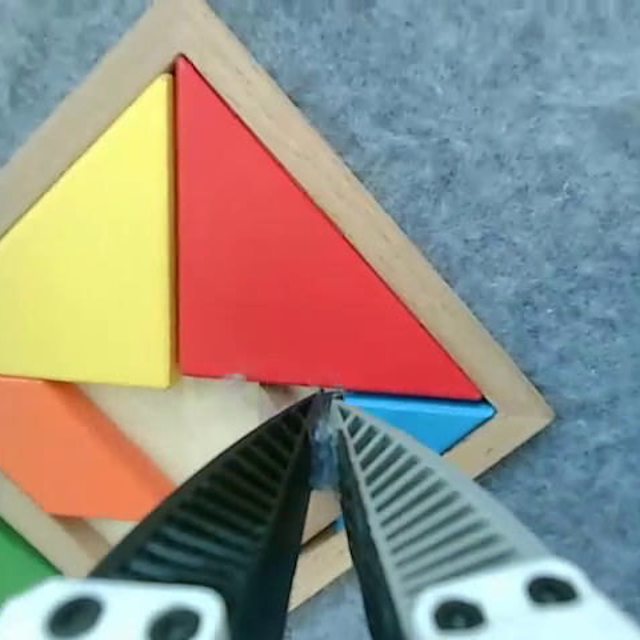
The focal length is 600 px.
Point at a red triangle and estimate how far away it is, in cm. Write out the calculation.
Pixel: (271, 280)
Opposite edges: (179, 360), (332, 225)
Span in pixels = sqrt((332 - 179)**2 + (360 - 225)**2) = 204 px
Physical span ~ 4.6 cm
Distance from the camera = focal length * physical span / span in pixels = 600 * 4.6 / 204 = 13.5 cm
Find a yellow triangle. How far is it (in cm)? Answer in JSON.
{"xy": [84, 280], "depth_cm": 13.3}
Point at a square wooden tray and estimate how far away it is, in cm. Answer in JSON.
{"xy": [338, 200], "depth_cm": 12.6}
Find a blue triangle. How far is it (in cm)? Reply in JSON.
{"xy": [418, 416], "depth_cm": 13.5}
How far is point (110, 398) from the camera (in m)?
0.148
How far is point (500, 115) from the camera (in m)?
0.128
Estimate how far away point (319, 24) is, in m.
0.127
